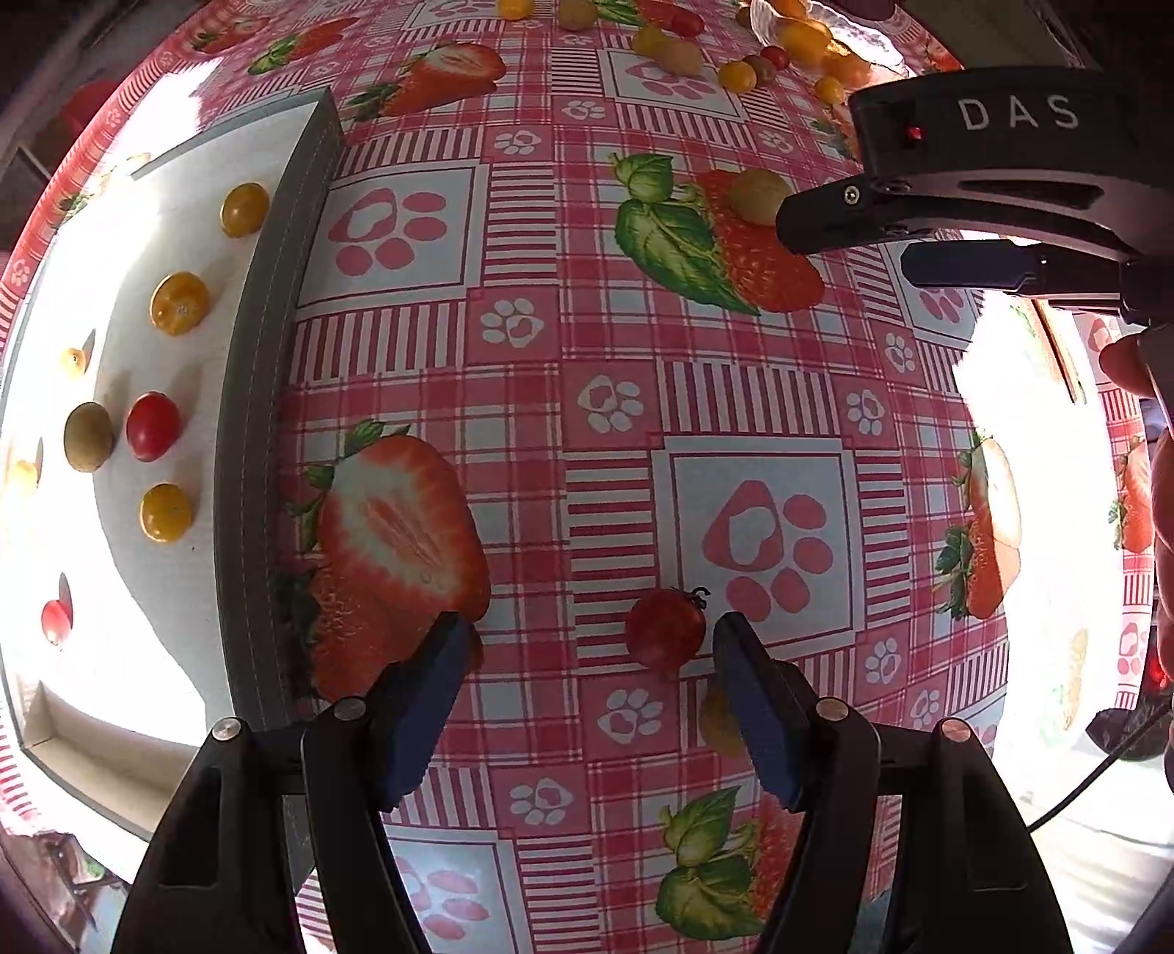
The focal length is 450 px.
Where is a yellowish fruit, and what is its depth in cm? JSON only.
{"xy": [715, 726], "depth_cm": 11.2}
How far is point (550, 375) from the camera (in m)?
0.13
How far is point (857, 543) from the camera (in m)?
0.14
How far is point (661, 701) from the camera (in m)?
0.13
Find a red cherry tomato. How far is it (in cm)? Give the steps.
Pixel: (666, 629)
Edge pixels: (625, 623), (706, 632)
Apparent span = sqrt((706 - 625)^2 + (632 - 623)^2) = 81 px
Physical span: about 2.2 cm
Distance from the camera = focal length * physical span / apparent span = 450 * 2.2 / 81 = 12.2 cm
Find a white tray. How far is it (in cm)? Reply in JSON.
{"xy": [241, 412], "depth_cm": 9.5}
